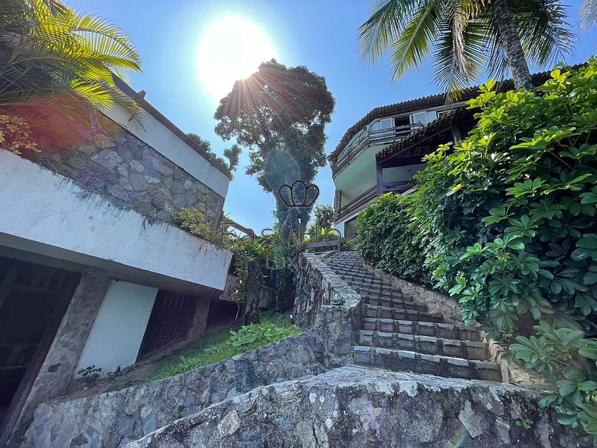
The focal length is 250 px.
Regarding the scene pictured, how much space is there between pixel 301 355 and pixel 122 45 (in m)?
6.10

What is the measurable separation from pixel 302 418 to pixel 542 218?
248 centimetres

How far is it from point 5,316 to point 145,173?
3.64m

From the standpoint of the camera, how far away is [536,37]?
238 inches

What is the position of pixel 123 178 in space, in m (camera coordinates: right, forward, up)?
(-3.91, 5.47, 1.01)

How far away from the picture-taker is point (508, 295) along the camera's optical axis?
2076mm

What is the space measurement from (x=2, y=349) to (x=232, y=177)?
20.5ft

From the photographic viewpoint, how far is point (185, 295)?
677 centimetres

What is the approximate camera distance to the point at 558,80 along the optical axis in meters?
2.25

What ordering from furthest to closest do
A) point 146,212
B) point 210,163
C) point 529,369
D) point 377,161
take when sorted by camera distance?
point 377,161, point 210,163, point 146,212, point 529,369

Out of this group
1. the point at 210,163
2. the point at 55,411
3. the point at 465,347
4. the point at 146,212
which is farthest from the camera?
the point at 210,163

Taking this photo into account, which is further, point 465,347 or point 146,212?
point 146,212

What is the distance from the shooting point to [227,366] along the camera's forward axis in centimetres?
336

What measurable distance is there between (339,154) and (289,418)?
17.9 metres

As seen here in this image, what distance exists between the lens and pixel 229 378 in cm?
326

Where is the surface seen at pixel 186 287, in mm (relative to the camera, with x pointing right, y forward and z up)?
(-2584, 5680, -1471)

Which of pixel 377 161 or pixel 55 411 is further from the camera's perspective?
pixel 377 161

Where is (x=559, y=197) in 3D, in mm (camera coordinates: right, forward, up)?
(2206, 2076, 224)

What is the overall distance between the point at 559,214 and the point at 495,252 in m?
0.52

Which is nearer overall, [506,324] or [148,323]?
[506,324]

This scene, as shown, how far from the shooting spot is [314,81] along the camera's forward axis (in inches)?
597

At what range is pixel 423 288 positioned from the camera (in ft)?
15.1

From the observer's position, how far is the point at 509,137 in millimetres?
2271
